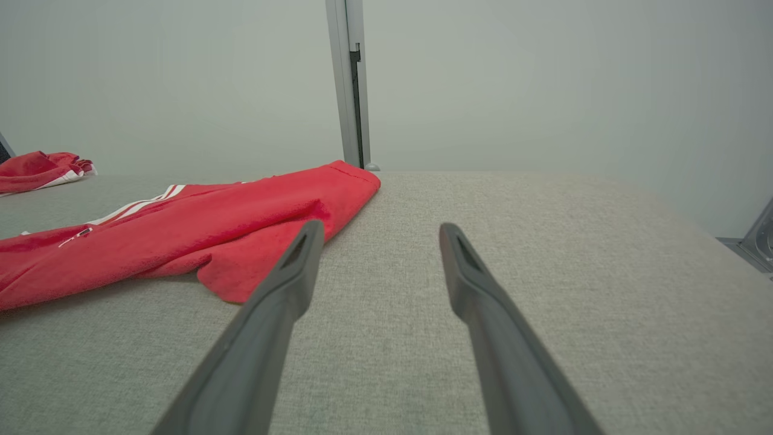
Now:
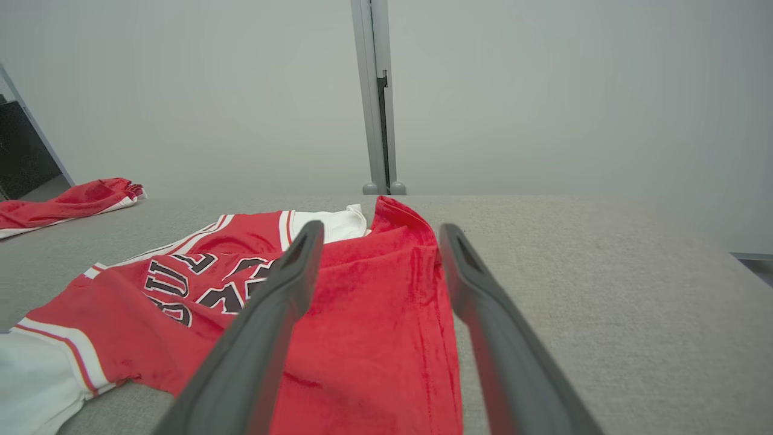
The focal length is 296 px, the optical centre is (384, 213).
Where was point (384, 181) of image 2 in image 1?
[357, 161]
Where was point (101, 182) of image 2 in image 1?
[43, 155]
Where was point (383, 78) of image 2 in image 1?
[356, 52]
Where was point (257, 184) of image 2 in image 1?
[222, 165]
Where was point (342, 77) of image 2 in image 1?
[312, 49]
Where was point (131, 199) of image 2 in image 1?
[77, 173]
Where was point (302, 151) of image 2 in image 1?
[270, 129]
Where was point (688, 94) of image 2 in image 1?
[658, 77]
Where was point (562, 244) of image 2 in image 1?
[535, 214]
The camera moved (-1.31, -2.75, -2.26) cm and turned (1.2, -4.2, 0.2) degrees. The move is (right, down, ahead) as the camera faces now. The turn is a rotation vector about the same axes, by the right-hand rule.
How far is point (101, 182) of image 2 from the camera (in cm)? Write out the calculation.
Same point in image 1: (43, 155)
Lens distortion: too large to triangulate
Estimated depth: about 49.8 cm
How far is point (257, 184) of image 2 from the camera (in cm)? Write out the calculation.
Same point in image 1: (222, 165)
Lens distortion: small
Corrected for the turn = (222, 165) rotated by (-1.2, 4.2, -0.2) degrees = (249, 173)
Parallax in y = 173 - 184 = -11 px
Pixels from centre = 173 - 213 = -40 px
Depth = (focal length * move down - pixels from centre * move ahead) / parallax = (296 * (-2.75) - (-40) * (-2.26)) / (-11) = (-814 - 90.4) / (-11) = -904.4 / (-11) = 82.2 cm
